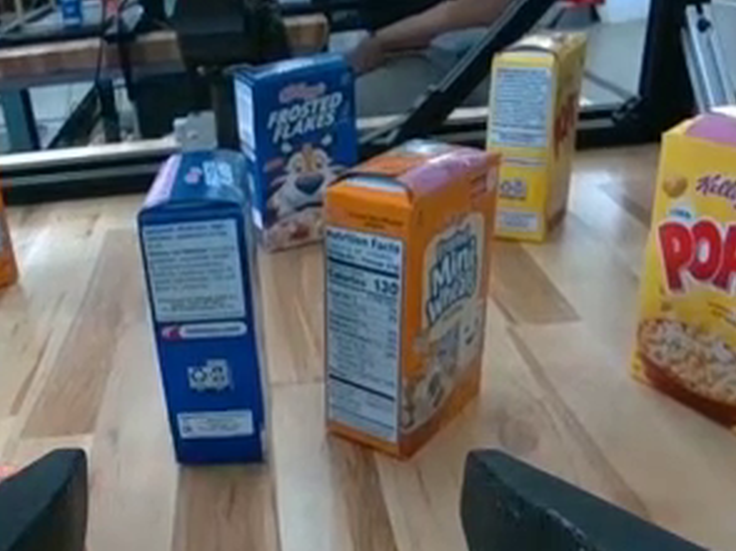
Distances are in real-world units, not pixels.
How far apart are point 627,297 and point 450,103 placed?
303 mm

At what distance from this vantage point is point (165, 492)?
0.341 meters

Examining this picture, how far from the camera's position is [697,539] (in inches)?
12.63

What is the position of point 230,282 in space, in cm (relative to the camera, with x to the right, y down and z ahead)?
(-5.5, 0.3, 32.0)

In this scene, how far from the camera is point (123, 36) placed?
1.683 meters

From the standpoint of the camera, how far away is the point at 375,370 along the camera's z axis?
1.144ft

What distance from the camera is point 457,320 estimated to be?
36.8cm

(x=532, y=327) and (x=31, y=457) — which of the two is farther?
(x=532, y=327)

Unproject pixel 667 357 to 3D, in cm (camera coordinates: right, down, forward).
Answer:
(13.6, 4.0, 40.6)

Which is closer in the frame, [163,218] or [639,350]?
[163,218]

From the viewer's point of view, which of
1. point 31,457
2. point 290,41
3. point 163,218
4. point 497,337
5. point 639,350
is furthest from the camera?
point 290,41

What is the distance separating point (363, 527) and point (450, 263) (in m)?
0.114

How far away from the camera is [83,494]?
94 mm

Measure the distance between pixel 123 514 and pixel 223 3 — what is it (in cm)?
43.8

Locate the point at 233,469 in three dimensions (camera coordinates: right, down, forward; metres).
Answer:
(-0.061, 0.088, 0.356)

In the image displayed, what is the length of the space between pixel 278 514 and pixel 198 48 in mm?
448

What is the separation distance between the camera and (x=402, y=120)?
2.473 ft

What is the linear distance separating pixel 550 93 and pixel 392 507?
309 millimetres

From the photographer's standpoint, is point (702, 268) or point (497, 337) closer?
point (702, 268)

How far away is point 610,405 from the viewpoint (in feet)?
1.325

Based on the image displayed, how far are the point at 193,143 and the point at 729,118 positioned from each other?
51.4cm

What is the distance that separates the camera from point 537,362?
0.441 metres

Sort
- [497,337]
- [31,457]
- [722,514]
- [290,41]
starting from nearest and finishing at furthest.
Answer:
[722,514] < [31,457] < [497,337] < [290,41]
